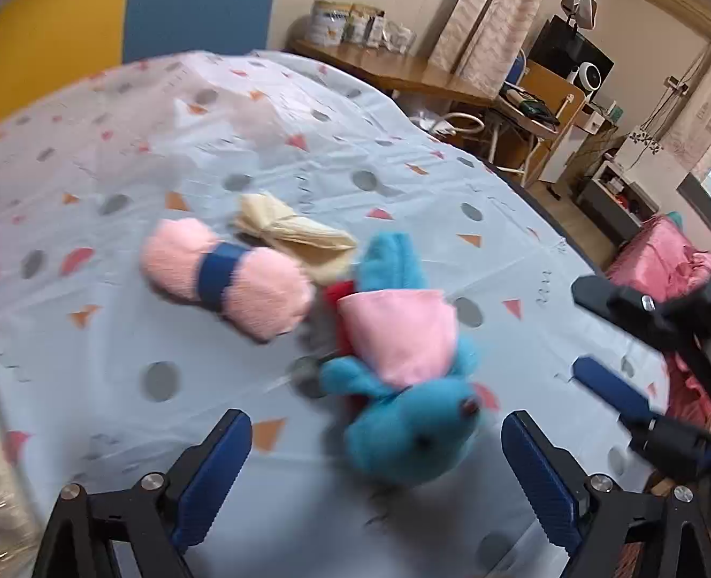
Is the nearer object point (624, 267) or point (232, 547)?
point (232, 547)

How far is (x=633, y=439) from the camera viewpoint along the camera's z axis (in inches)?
4.92

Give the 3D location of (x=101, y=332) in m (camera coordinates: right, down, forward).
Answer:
(-0.183, 0.026, 0.182)

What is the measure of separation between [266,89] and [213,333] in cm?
36.6

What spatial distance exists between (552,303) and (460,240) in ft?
0.426

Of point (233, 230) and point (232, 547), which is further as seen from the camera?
point (233, 230)

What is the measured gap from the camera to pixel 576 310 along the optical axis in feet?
1.084

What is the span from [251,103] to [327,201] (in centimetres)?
18.9

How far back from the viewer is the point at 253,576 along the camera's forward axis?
119 millimetres

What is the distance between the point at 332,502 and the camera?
0.159 m

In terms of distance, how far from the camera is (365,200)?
0.343 meters

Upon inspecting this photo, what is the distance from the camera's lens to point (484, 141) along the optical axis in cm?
150.9

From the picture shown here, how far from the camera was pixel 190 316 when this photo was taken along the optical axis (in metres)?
0.214

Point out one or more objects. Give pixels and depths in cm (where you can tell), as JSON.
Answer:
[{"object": "patterned tablecloth", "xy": [326, 160], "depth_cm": 35.6}, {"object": "blue band", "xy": [227, 280]}, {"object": "pink dress", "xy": [406, 374], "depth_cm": 16.7}, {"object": "folded cream cloth", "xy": [293, 232], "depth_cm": 24.8}]

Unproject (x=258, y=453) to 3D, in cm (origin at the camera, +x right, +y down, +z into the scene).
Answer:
(-5.8, 9.4, 16.9)

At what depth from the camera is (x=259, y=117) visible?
1.166ft

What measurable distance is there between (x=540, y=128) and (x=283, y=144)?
1.429 metres

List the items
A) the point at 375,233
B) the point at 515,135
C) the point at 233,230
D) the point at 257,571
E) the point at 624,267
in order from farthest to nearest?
the point at 515,135 > the point at 624,267 > the point at 375,233 > the point at 233,230 > the point at 257,571
